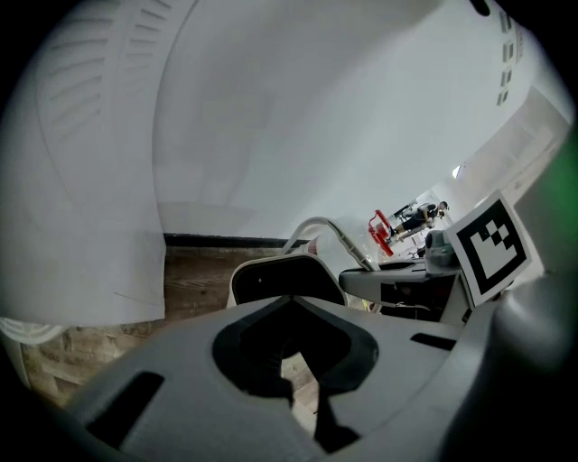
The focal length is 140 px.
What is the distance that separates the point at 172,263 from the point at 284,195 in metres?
0.507

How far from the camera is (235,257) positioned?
59.9cm

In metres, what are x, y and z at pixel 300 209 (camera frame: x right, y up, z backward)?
(0.048, 0.078, -0.505)

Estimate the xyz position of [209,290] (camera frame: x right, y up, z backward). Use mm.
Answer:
(-311, -240, -478)

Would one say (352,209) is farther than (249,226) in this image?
Yes

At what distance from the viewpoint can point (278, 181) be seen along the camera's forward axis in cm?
35.5

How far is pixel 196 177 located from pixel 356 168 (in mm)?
439

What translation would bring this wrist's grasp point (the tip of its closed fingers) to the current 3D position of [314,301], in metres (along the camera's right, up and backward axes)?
(0.012, 0.000, 0.017)

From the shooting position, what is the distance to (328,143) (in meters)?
0.282

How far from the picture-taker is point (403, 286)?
0.095 m

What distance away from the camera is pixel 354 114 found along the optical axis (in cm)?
22.1

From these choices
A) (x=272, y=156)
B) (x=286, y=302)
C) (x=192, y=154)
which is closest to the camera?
(x=286, y=302)

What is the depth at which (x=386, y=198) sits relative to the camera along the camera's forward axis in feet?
1.926

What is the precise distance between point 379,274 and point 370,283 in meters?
0.013

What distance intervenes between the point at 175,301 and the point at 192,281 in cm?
10.2

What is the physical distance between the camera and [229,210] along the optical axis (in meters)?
0.404

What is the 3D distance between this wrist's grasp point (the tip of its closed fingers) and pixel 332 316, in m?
0.044

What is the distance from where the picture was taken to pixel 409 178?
0.474 metres

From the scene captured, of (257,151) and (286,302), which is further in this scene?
(257,151)

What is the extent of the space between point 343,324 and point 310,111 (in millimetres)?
313

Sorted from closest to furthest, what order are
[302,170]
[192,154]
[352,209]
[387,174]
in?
[192,154]
[302,170]
[387,174]
[352,209]

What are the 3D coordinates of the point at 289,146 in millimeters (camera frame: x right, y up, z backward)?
(4, 183, -269)

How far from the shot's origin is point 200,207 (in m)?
0.355

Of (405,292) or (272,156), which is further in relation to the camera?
(272,156)

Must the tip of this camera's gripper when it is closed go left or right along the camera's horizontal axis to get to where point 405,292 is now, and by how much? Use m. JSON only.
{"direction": "right", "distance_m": 0.098}

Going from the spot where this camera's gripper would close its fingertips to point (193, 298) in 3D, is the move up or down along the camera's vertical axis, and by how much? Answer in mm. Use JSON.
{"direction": "down", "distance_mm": 207}

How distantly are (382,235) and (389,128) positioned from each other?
1.170 ft
